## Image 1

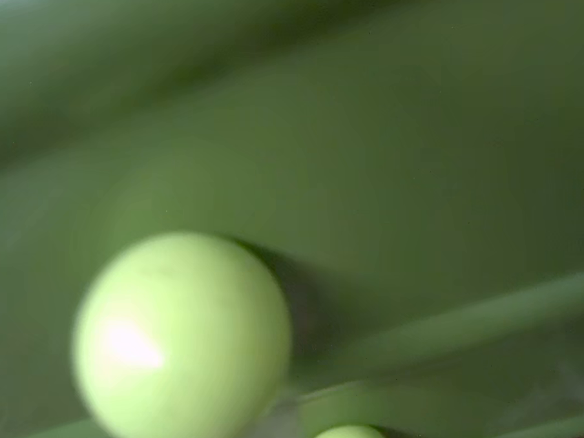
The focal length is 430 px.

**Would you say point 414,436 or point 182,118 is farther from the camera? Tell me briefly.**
That would be point 414,436.

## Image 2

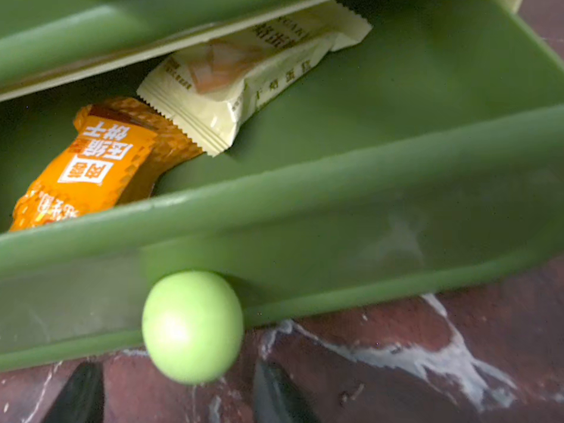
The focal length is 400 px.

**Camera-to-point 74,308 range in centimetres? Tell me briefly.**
It's about 9.4cm away.

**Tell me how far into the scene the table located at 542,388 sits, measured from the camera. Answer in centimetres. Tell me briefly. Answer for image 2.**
Approximately 13.4cm.

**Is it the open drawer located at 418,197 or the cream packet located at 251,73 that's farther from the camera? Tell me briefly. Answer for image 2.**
The cream packet, by depth.

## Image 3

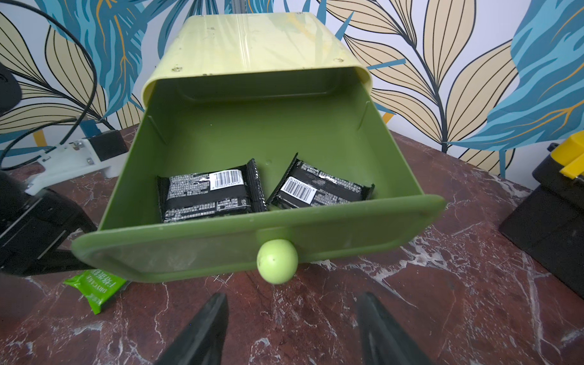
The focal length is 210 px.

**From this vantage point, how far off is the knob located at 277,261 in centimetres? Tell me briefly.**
11.4cm or so.

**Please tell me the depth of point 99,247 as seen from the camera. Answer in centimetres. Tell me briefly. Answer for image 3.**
Roughly 10.0cm from the viewpoint.

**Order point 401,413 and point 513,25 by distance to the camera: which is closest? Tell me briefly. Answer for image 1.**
Point 513,25 is closer to the camera.

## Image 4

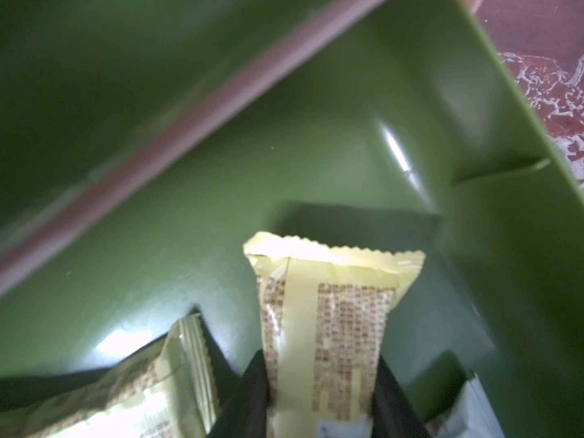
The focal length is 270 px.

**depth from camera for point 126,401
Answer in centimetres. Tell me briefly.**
Estimated at 9.7cm.

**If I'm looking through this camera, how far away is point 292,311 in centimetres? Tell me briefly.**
It's roughly 7.5cm from the lens.

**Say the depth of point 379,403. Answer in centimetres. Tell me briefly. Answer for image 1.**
9.0cm from the camera.

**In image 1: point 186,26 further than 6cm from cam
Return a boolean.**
False

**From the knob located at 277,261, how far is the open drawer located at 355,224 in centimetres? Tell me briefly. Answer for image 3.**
Roughly 4.7cm.

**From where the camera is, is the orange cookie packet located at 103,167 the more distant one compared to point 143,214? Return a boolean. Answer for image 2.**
True

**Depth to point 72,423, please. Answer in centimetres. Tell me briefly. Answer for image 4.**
About 9.5cm.

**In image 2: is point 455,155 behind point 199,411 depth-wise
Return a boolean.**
False

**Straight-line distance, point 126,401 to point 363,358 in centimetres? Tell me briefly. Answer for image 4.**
About 7.9cm apart.

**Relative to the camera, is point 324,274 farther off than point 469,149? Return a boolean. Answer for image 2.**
True

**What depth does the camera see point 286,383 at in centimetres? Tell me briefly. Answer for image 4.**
I'd say 7.5cm.

